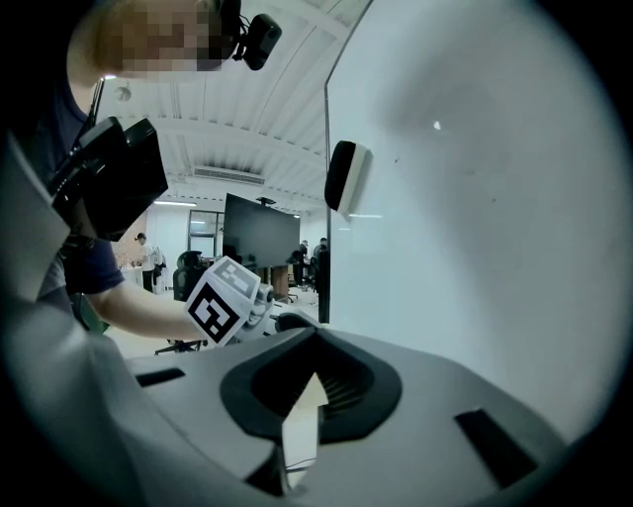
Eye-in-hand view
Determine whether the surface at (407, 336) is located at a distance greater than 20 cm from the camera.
No.
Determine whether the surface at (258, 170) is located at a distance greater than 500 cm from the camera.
No.
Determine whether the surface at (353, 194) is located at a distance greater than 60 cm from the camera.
No.
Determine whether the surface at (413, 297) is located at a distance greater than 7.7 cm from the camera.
Yes.
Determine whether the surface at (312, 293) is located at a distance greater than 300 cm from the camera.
Yes.
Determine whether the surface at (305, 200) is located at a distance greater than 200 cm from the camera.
Yes.
